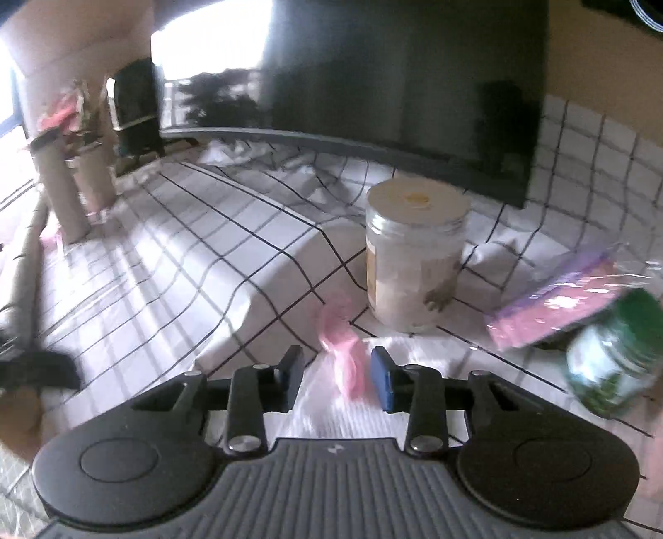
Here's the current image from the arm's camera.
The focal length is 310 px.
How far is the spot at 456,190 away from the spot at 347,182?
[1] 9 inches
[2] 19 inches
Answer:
1
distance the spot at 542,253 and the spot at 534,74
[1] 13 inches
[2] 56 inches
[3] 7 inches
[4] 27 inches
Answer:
3
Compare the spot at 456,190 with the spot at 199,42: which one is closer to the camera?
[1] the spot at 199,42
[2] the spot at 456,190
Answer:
2
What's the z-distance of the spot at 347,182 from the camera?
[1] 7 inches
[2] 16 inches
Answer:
2
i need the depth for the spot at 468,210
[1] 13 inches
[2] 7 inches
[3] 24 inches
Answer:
2
